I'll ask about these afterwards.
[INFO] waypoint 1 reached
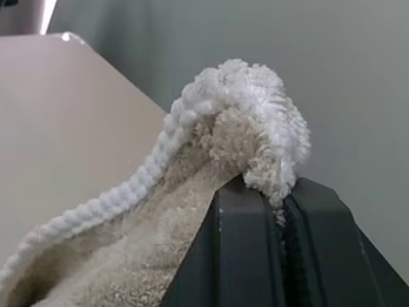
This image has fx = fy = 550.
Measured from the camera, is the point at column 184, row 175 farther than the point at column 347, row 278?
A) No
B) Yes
B) Yes
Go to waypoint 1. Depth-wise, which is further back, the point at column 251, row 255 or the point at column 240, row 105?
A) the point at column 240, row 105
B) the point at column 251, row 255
A) the point at column 240, row 105
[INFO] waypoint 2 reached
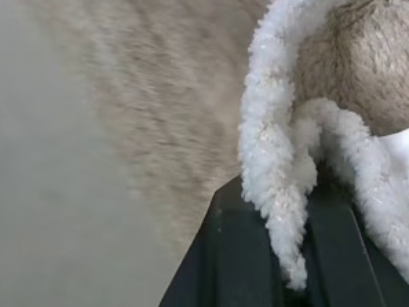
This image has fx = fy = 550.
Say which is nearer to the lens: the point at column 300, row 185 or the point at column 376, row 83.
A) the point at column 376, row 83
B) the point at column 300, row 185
B) the point at column 300, row 185
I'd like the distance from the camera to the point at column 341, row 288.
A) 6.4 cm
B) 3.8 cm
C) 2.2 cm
A) 6.4 cm
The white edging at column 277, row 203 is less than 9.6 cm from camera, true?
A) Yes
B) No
A) Yes
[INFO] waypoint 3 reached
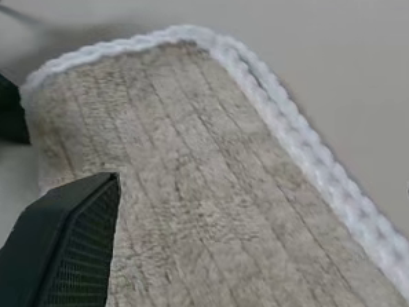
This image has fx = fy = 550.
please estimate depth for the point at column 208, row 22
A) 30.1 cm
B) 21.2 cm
A) 30.1 cm
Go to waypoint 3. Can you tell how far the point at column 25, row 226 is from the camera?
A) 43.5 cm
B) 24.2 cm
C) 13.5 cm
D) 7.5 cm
D) 7.5 cm
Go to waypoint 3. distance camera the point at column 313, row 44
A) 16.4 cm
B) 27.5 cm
B) 27.5 cm
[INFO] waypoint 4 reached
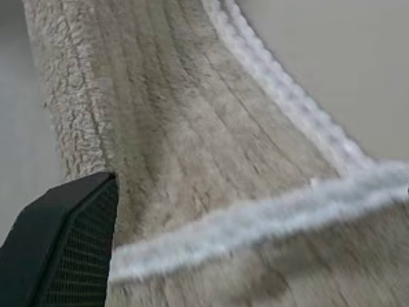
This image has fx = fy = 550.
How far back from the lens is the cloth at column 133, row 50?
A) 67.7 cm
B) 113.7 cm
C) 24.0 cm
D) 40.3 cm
C) 24.0 cm
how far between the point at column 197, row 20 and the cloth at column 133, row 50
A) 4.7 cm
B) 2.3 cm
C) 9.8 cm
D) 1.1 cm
A) 4.7 cm
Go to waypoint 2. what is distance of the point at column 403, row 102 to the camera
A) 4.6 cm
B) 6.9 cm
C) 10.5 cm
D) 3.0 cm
C) 10.5 cm
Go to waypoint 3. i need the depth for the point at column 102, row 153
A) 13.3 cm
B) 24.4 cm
B) 24.4 cm
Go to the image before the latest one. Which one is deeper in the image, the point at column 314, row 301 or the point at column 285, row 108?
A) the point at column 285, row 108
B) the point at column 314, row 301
A) the point at column 285, row 108
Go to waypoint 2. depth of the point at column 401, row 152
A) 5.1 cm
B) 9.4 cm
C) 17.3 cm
B) 9.4 cm
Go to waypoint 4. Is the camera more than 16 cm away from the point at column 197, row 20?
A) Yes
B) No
A) Yes
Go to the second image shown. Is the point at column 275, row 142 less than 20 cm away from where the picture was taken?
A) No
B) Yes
B) Yes
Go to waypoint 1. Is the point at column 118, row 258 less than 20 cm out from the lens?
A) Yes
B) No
A) Yes
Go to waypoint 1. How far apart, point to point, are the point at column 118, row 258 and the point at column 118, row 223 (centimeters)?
1.1 cm
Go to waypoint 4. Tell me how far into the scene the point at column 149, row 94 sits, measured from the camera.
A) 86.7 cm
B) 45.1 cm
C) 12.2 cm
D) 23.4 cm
D) 23.4 cm
